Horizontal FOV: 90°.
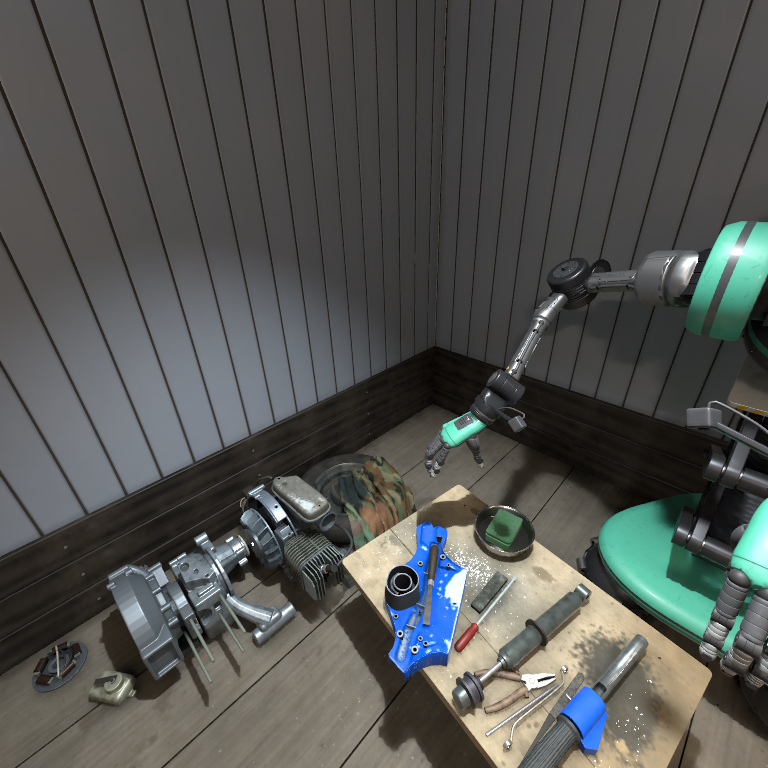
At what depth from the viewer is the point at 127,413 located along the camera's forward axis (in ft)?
3.425

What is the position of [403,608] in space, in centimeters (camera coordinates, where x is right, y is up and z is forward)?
(4.2, -47.9, 81.8)

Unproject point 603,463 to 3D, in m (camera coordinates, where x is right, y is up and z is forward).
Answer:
(0.880, -0.319, 1.537)

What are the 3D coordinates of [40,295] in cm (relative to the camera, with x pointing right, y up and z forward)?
(-75.4, 19.4, 84.1)

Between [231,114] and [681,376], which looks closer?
[231,114]

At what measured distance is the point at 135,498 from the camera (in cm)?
111.6

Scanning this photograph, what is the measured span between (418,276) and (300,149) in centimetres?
73.3

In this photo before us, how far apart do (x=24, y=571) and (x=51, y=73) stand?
113.7 centimetres

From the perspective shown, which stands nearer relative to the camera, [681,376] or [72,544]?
[72,544]

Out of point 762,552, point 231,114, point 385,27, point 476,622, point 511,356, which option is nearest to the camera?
point 762,552

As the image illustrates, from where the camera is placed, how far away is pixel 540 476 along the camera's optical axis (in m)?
1.599

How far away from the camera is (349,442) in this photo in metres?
1.721

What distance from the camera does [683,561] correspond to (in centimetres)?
95.5

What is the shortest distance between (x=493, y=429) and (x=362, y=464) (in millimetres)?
704

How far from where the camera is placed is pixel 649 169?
1127 millimetres

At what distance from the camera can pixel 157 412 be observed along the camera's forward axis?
1100 mm

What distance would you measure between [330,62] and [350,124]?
0.531ft

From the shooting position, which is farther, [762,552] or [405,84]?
[405,84]

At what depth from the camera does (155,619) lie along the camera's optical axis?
91.7 centimetres

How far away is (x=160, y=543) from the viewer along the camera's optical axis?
121.9cm

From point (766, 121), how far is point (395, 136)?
1029 mm

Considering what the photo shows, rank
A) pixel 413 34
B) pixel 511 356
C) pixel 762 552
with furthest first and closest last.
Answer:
pixel 511 356 > pixel 413 34 > pixel 762 552

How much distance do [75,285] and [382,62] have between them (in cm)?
114.3
